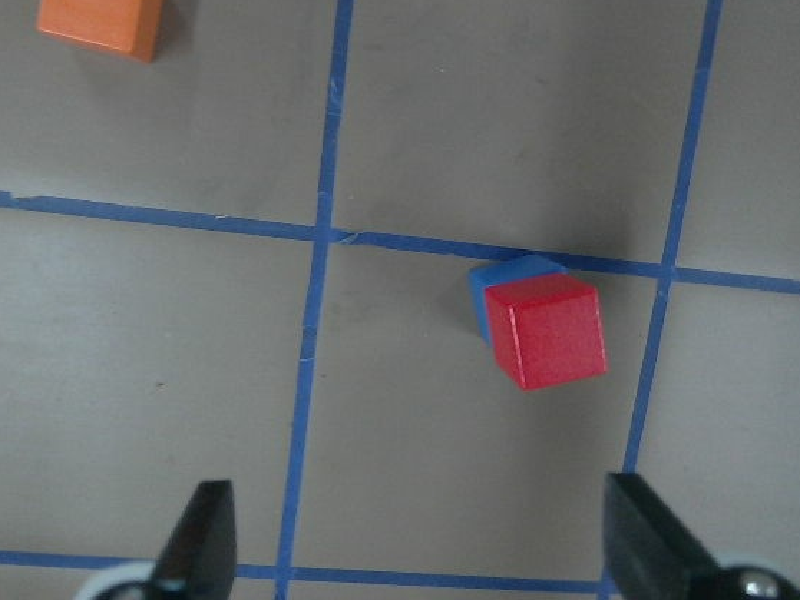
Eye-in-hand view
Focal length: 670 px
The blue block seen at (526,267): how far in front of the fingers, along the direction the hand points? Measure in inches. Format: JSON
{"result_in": 10.2}

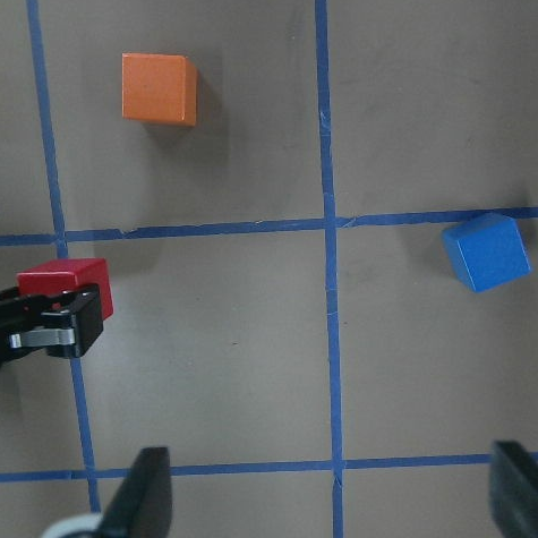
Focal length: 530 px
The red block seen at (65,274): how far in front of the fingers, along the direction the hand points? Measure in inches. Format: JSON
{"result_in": 8.2}

